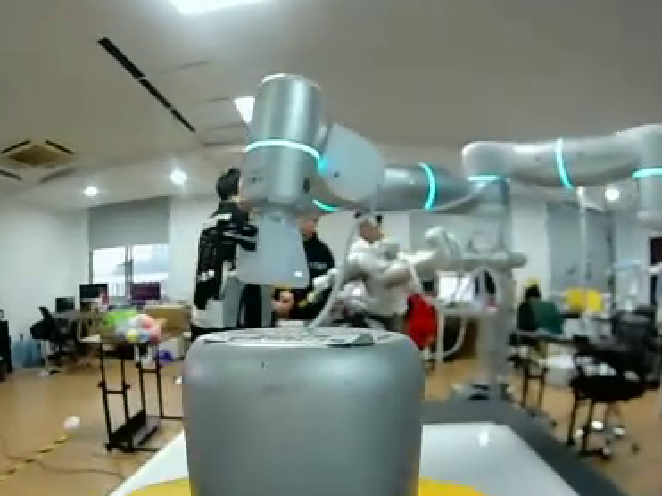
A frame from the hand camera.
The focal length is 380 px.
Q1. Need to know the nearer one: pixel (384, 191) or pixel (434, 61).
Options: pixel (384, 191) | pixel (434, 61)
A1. pixel (384, 191)

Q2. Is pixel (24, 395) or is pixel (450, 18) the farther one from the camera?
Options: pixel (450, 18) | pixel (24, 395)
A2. pixel (24, 395)

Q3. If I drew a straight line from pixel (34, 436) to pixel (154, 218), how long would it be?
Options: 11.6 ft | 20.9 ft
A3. 11.6 ft

